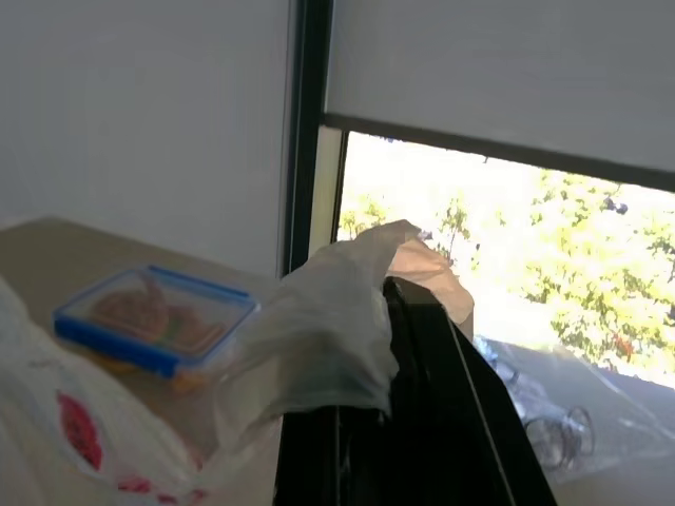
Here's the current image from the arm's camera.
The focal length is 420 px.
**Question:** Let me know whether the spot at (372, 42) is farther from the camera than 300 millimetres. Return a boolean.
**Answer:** True

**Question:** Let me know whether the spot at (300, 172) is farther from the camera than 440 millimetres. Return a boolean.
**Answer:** True

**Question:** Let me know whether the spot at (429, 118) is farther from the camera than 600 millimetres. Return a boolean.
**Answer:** True

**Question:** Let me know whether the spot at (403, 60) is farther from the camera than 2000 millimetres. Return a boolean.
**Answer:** False

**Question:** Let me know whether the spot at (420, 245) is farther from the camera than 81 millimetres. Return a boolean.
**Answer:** True

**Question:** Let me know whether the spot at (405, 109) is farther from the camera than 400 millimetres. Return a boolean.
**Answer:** True

